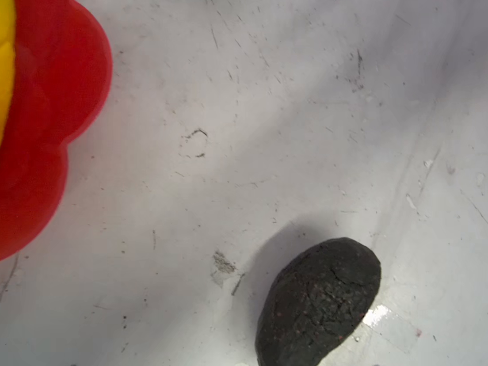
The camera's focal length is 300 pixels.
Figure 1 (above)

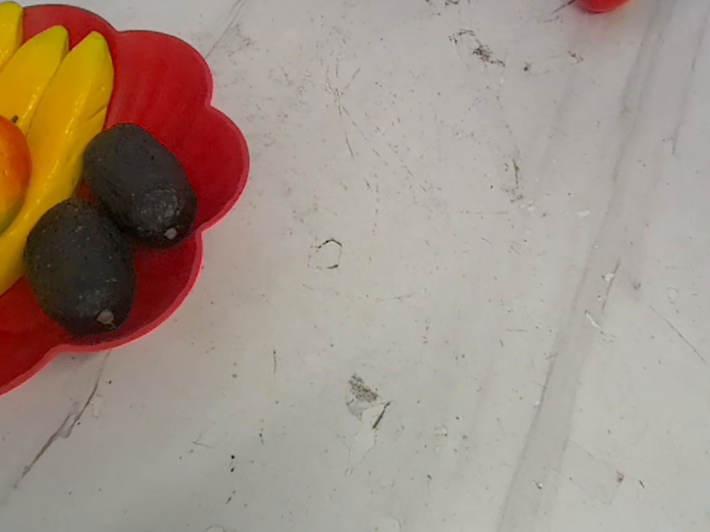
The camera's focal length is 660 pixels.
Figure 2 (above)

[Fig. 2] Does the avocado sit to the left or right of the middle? Left.
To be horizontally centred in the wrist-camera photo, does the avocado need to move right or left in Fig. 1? Left.
